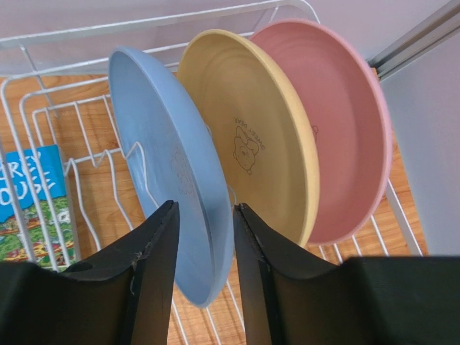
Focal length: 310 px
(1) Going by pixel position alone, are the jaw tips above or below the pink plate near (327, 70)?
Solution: below
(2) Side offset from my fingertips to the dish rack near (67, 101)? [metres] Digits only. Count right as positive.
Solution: -0.15
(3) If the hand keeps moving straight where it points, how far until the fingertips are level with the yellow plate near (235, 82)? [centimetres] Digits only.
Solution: 12
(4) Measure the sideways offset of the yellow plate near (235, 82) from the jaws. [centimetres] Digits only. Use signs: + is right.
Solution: +2
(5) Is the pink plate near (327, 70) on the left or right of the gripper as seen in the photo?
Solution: right
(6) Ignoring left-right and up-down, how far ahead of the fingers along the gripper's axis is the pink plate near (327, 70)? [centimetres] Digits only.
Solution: 14
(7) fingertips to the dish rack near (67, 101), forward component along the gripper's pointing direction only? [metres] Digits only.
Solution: 0.19
